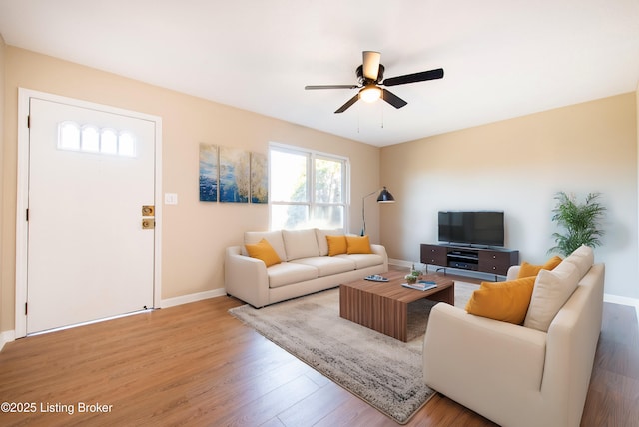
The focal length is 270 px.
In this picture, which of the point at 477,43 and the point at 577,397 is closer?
the point at 577,397

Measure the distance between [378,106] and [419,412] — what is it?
349 centimetres

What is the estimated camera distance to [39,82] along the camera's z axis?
2562 mm

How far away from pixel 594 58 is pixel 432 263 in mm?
3360

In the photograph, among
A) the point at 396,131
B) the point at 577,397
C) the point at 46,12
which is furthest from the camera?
the point at 396,131

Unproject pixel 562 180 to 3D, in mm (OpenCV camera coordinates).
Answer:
(3496, -474, 3910)

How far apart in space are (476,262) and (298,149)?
3.49 meters

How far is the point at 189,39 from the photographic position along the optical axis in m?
2.38

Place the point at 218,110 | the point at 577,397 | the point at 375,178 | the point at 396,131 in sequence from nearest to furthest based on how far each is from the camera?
the point at 577,397
the point at 218,110
the point at 396,131
the point at 375,178

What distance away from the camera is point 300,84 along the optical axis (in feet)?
10.5

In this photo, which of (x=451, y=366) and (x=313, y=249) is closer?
(x=451, y=366)

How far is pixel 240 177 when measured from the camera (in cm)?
393

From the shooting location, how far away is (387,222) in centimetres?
611

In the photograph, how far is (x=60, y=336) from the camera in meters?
2.49

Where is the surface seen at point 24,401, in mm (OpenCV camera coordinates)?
(-1790, 1139, 1649)

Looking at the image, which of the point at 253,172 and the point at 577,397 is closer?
the point at 577,397

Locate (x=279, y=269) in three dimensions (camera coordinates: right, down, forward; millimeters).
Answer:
(-507, 701, 3410)

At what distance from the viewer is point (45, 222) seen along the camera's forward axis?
101 inches

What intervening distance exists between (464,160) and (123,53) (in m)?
5.07

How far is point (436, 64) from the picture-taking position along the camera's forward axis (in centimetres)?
277

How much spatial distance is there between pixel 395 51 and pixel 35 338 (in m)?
4.19

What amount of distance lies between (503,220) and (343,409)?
411cm

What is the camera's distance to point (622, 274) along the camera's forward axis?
3.49 metres
